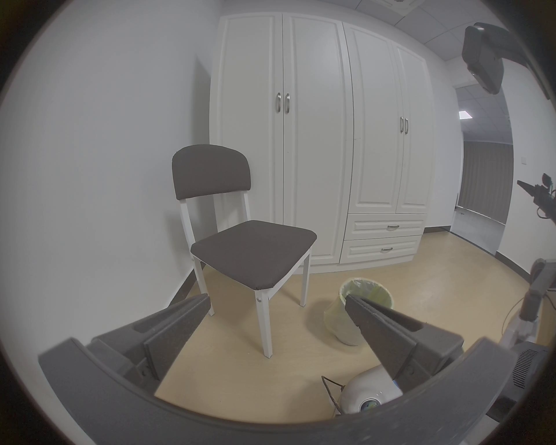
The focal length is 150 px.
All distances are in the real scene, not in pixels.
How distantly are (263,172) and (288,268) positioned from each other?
0.549 metres

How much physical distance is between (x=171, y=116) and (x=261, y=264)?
0.912 meters

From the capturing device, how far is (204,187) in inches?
21.10

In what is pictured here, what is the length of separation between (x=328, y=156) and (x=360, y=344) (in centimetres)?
93.8

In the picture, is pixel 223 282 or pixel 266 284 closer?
pixel 266 284

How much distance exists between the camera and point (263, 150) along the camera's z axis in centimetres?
73.8

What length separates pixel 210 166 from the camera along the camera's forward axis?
54.9 cm

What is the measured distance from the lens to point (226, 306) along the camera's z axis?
74.3 cm

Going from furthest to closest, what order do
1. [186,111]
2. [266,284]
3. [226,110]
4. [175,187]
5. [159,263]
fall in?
[186,111] > [226,110] > [159,263] > [175,187] > [266,284]

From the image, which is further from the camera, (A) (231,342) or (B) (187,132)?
(B) (187,132)

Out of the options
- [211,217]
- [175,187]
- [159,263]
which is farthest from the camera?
[211,217]

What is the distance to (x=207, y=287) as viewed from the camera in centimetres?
87.8

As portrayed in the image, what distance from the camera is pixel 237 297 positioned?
31.96 inches

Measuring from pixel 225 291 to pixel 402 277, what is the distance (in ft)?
4.153

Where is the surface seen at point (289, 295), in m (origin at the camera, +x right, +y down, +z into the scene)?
(0.072, 0.430, 0.840)

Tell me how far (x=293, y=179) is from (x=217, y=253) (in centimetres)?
55.2

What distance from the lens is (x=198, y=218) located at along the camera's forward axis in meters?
1.009

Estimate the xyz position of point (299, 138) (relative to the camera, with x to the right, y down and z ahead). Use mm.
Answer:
(116, -446, 724)

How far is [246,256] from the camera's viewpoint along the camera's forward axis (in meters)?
0.443

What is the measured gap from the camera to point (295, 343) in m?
0.550

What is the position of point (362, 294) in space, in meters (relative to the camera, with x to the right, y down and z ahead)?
(0.390, 0.328, 0.594)

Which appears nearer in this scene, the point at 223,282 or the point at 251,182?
the point at 251,182

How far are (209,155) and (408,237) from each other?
143.7 cm
